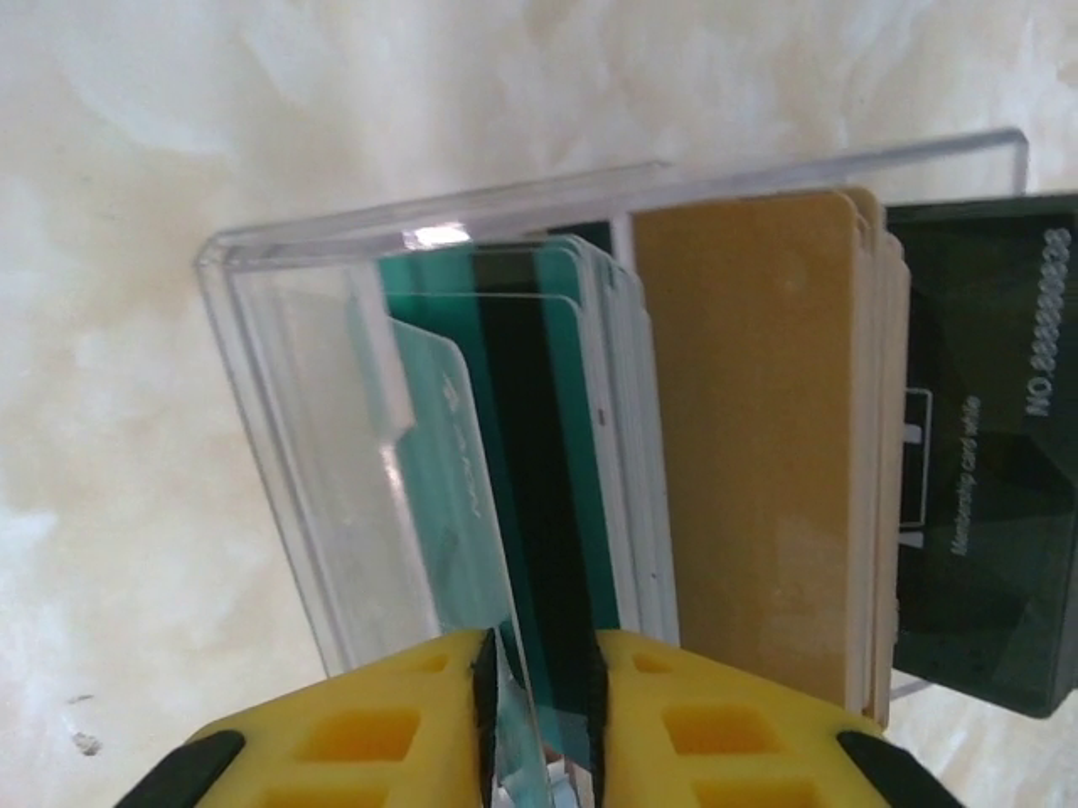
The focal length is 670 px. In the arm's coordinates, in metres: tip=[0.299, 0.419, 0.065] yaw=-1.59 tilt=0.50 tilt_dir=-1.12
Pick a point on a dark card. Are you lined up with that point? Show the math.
Dark card: pixel (986, 423)
Spot straight below the gripper: (530, 645)
Gap right in the image ≈ 0.070 m
Gap up in the image ≈ 0.030 m
Image right, in the arm's axes = (cos(yaw), sin(yaw)) = (cos(-1.59), sin(-1.59)) = (-0.019, -1.000)
Image up, in the arm's axes = (-sin(yaw), cos(yaw)) = (1.000, -0.019)
Move = gap right * image right + gap up * image up = 0.070 * (-0.019, -1.000) + 0.030 * (1.000, -0.019) = (0.029, -0.071) m
Goal = tip + move = (0.299, 0.419) + (0.029, -0.071) = (0.328, 0.348) m
Distance to move = sqrt(0.029^2 + (-0.071)^2) = 0.077 m
Lined up (within 0.02 m)? 0.077 >= 0.02, so no
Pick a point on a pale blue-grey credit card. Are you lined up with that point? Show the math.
Pale blue-grey credit card: pixel (447, 489)
Spot straight below the gripper: (530, 645)
Gap right in the image ≈ -0.010 m
Gap up in the image ≈ 0.025 m
Image right, in the arm's axes = (cos(yaw), sin(yaw)) = (cos(-1.59), sin(-1.59)) = (-0.019, -1.000)
Image up, in the arm's axes = (-sin(yaw), cos(yaw)) = (1.000, -0.019)
Move = gap right * image right + gap up * image up = -0.010 * (-0.019, -1.000) + 0.025 * (1.000, -0.019) = (0.025, 0.010) m
Goal = tip + move = (0.299, 0.419) + (0.025, 0.010) = (0.324, 0.429) m
Distance to move = sqrt(0.025^2 + 0.010^2) = 0.027 m
Lined up (within 0.02 m)? 0.027 >= 0.02, so no
